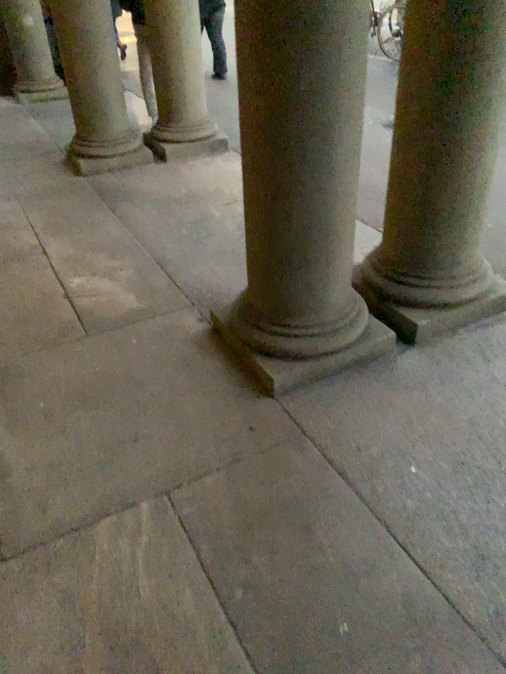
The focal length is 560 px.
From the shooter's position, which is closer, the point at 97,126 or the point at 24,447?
the point at 24,447

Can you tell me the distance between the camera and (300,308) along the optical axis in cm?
210

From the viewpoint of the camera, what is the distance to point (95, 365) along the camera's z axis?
2295 millimetres

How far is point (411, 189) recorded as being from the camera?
7.34ft

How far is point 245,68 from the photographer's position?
1688 millimetres

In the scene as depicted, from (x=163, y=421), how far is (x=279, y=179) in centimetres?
94

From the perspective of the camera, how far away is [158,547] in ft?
5.19

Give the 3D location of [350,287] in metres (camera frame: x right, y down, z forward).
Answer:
(0.41, -0.18, 2.33)

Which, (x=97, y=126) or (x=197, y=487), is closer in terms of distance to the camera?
(x=197, y=487)

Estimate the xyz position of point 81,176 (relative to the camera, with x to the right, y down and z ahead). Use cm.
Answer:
(-130, -118, 430)

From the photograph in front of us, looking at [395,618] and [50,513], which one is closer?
[395,618]

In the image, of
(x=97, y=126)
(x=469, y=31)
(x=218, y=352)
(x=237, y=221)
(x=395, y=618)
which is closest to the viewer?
(x=395, y=618)

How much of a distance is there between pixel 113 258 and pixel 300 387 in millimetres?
1509

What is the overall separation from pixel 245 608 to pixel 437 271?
156cm

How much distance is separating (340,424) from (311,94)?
1088mm

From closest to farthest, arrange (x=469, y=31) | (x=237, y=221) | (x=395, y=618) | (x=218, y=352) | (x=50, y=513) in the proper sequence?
(x=395, y=618) → (x=50, y=513) → (x=469, y=31) → (x=218, y=352) → (x=237, y=221)

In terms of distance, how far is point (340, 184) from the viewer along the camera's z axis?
1.92 m

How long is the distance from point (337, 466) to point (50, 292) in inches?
69.2

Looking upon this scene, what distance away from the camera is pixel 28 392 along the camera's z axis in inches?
85.7

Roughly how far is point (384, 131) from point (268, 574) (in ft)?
5.52

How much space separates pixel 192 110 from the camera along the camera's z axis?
453 centimetres

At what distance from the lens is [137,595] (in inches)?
57.7

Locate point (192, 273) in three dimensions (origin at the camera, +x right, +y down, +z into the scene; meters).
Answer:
(-0.31, -0.29, 2.93)
